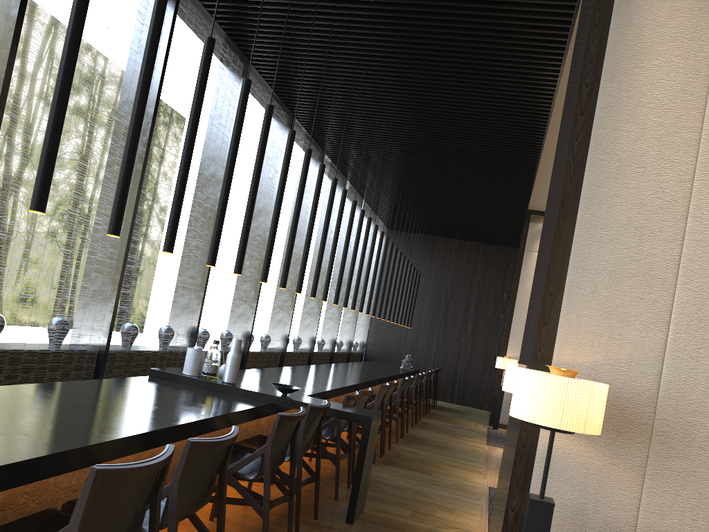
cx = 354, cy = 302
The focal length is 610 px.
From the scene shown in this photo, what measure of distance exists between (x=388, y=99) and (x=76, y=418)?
17.0 ft

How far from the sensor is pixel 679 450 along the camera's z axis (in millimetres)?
2759

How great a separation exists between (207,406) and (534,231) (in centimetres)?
915

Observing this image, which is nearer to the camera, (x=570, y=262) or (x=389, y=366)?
(x=570, y=262)

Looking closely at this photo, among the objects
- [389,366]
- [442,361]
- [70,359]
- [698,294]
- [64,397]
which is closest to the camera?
[698,294]

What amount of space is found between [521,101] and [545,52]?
3.42ft

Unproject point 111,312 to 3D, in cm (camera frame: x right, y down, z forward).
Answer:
(-198, 9, 500)

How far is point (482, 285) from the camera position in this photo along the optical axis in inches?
580

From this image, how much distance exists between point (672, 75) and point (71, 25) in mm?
2680

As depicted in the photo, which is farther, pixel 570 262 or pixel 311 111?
pixel 311 111

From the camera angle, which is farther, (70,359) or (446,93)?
(446,93)

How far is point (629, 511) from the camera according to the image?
2783 millimetres

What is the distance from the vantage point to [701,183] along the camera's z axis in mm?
2830

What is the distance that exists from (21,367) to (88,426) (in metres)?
1.82

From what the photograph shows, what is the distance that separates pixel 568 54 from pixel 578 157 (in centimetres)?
323

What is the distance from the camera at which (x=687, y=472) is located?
9.01 feet

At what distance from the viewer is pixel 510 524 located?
2876mm

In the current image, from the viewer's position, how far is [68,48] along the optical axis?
2482 mm

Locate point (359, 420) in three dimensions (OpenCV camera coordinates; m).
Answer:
(0.04, 0.83, 4.33)

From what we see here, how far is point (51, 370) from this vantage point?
178 inches

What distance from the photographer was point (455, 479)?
6.40 metres

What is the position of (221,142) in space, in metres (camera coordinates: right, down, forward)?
(-1.42, -1.71, 6.57)

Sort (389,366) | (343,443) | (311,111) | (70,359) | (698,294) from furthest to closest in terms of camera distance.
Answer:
1. (389,366)
2. (311,111)
3. (343,443)
4. (70,359)
5. (698,294)
